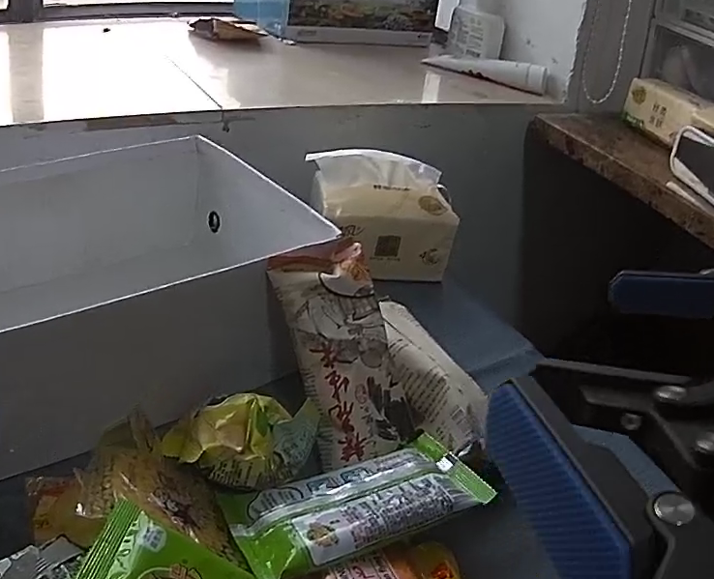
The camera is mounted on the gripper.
- the tall beige bag at (335,363) behind the green-edged bar pack at (354,508) (depth) (millimetres): 57
- larger camera distance the point at (645,429) or the point at (14,134): point at (14,134)
- camera range to the tissue pack at (388,228) (millimetres): 561
- the point at (425,170) camera distance (millimetres): 536
- the point at (522,468) z distance from camera (millimetres): 106
- distant one of the point at (296,550), the point at (388,318): point at (388,318)
